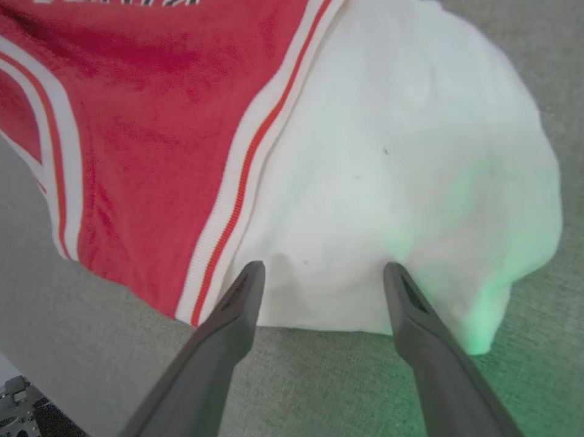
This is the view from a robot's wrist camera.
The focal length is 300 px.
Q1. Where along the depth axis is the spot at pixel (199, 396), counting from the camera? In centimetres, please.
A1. approx. 6.2 centimetres

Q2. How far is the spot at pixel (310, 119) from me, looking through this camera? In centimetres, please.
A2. approx. 11.0 centimetres

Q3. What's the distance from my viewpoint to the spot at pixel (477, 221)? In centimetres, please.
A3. approx. 8.6 centimetres

